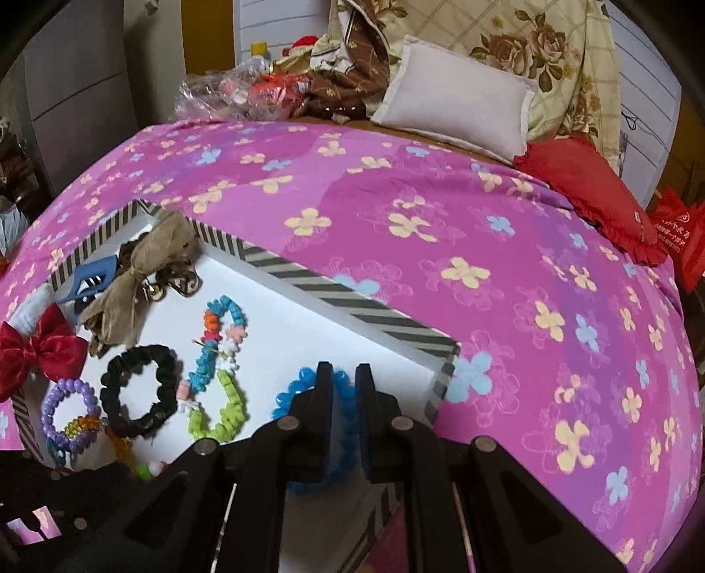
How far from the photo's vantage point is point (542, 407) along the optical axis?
0.441 feet

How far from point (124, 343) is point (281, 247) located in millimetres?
151

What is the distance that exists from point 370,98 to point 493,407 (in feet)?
2.429

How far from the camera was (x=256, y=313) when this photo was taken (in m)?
0.173

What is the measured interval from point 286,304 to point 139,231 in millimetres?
212

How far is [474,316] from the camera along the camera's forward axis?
0.181 metres

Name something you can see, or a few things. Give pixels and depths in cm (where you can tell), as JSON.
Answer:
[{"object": "blue bead bracelet", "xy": [287, 396]}, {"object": "white pillow", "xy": [458, 105], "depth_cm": 48.9}]

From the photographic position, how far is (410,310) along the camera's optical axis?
0.183m

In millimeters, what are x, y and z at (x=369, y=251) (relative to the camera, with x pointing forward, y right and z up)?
(220, 24, 42)

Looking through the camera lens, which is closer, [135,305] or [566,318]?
[135,305]

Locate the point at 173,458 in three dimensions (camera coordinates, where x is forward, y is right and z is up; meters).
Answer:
(0.111, -0.093, -0.088)

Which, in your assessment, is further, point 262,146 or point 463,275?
point 262,146

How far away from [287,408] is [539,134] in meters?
0.874

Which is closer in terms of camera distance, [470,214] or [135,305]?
[135,305]

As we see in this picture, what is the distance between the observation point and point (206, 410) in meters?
0.132

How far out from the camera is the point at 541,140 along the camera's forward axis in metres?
0.498

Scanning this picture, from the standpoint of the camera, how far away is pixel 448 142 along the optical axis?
53.4cm

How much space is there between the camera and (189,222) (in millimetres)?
183
